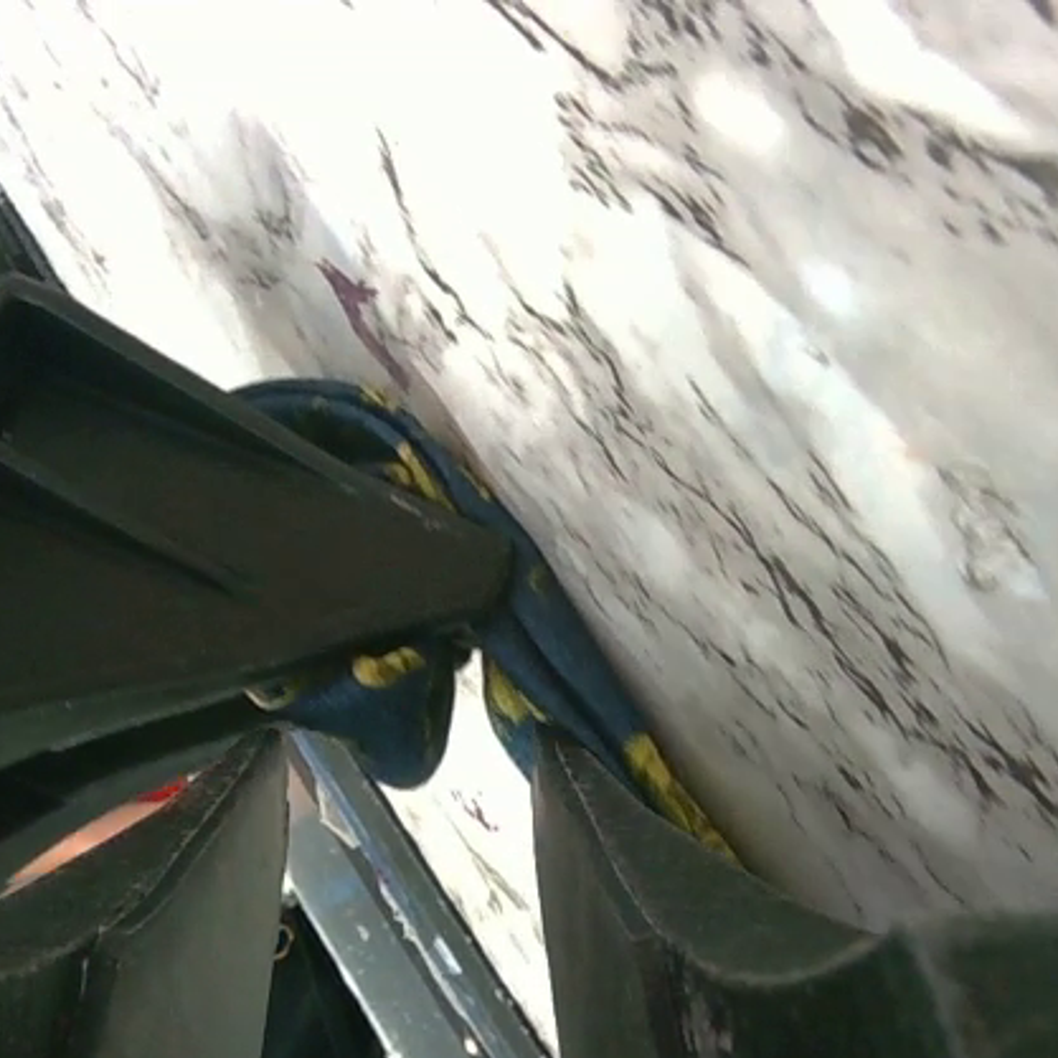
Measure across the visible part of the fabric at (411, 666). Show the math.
Real size: about 4.4 cm
Edges: (313, 730), (552, 577)
Size in the image = sqrt((552 - 313)^2 + (730 - 577)^2) = 284 px
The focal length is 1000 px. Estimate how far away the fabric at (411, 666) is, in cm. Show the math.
Distance = focal length * real size / size in the image = 1000 * 4.4 / 284 = 15.5 cm
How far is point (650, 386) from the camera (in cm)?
10.7
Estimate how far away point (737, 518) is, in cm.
10.5
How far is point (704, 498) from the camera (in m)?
0.108
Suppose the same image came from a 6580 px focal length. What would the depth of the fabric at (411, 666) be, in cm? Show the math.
Distance = focal length * real size / size in the image = 6580 * 4.4 / 284 = 101.9 cm
